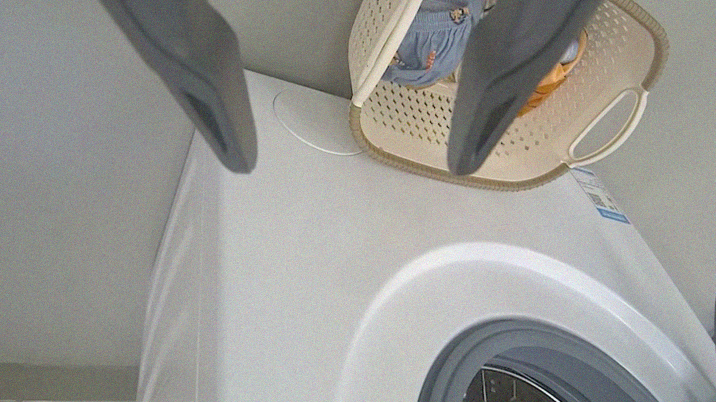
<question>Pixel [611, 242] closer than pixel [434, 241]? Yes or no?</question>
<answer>No.</answer>
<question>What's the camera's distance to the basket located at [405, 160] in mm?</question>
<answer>517 mm.</answer>
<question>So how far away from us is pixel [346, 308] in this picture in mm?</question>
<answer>365 mm.</answer>
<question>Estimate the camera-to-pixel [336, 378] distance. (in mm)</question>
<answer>324 mm.</answer>
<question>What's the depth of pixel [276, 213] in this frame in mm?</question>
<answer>400 mm.</answer>
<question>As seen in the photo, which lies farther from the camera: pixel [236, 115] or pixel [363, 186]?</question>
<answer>Pixel [363, 186].</answer>
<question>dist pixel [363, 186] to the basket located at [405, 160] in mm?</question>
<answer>70 mm.</answer>
